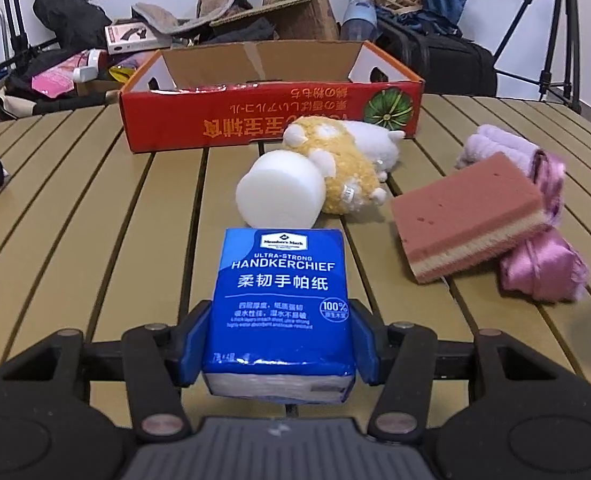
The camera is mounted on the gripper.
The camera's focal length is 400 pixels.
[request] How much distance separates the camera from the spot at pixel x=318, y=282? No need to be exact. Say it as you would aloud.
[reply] one hundred fifty-two millimetres
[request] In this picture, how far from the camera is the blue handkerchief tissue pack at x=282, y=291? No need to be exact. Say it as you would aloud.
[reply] one hundred forty-seven millimetres
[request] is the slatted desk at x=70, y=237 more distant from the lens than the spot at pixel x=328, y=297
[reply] yes
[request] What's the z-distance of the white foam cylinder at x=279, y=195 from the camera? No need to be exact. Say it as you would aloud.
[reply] two hundred seventy-five millimetres
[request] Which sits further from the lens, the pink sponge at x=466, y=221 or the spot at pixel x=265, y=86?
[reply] the spot at pixel x=265, y=86
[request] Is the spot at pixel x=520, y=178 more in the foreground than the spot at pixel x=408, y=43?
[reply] yes
